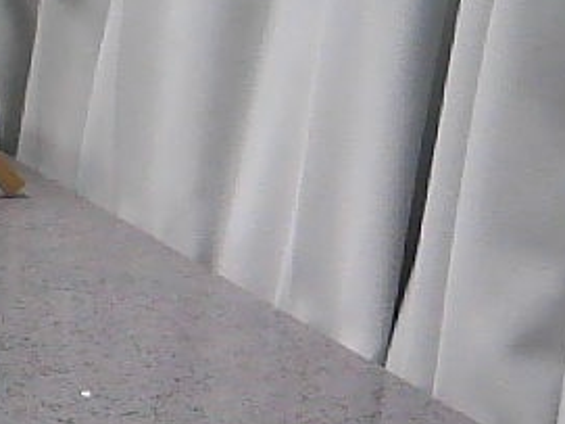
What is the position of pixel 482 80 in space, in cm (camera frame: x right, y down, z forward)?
(11.3, -7.4, 57.2)

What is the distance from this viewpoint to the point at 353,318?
0.683 m

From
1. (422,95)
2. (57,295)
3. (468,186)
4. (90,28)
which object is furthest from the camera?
(90,28)

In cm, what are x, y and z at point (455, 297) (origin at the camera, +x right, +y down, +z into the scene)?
(10.3, 5.1, 60.9)

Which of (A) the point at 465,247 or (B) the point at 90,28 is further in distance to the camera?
(B) the point at 90,28

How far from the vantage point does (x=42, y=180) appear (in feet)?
3.079

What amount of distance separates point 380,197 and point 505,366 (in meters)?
0.133

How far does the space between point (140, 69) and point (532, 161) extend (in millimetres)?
368

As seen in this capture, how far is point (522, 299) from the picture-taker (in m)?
0.585

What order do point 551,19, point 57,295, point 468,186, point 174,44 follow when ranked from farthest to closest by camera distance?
point 174,44, point 57,295, point 468,186, point 551,19

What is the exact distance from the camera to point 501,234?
1.913 feet

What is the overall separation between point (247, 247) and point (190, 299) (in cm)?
7.5

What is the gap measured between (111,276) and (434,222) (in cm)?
24.8

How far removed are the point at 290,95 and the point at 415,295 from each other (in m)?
0.186

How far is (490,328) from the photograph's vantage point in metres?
0.596

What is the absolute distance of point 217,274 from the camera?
0.774m

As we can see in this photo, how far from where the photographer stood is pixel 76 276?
72.5cm

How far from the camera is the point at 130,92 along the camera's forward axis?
83.3cm

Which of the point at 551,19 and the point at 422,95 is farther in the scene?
the point at 422,95

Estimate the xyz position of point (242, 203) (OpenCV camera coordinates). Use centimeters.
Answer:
(-3.0, -0.6, 77.7)

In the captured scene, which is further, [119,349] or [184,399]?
[119,349]

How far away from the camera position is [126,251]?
0.792 meters

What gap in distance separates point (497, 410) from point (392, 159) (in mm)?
165
